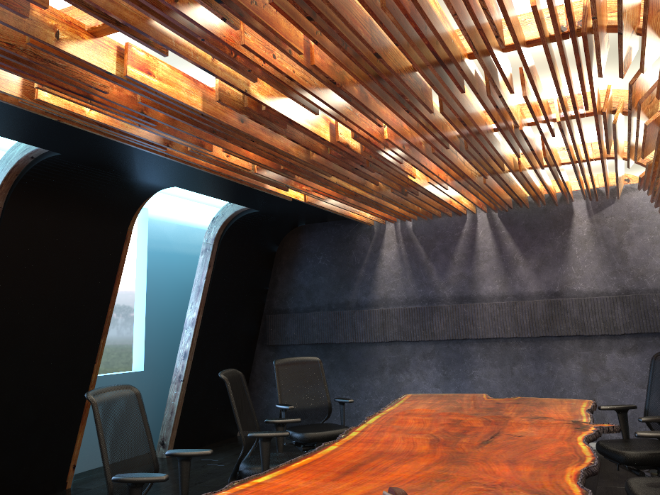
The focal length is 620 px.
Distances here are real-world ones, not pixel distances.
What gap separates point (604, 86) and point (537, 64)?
1.01 meters

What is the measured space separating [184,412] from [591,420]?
5486 millimetres

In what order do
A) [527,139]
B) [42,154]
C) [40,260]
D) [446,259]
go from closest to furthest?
1. [527,139]
2. [42,154]
3. [40,260]
4. [446,259]

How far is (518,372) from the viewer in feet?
26.8

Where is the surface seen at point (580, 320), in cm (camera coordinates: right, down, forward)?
(308, 88, 790)

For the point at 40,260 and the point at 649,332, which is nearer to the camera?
the point at 40,260

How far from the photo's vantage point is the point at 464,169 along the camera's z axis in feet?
19.8

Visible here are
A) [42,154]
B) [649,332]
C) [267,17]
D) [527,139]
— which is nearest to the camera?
[267,17]

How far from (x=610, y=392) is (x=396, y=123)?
195 inches

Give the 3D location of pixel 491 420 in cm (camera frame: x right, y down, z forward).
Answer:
(116, 123, 471)

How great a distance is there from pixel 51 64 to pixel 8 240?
9.33 feet

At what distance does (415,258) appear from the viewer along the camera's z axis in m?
8.86

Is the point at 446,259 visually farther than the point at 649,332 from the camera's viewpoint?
Yes

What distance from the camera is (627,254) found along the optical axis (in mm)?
7750

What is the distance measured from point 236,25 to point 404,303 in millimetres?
6472

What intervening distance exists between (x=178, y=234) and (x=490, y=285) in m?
4.64

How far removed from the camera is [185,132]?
173 inches

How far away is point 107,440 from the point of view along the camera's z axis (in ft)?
11.6

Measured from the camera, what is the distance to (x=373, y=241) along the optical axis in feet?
30.0

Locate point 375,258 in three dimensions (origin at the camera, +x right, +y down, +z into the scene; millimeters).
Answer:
(656, 150, 9116)

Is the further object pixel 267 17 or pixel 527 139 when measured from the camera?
pixel 527 139

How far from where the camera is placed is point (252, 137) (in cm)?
458

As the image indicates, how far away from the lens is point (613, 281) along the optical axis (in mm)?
7801
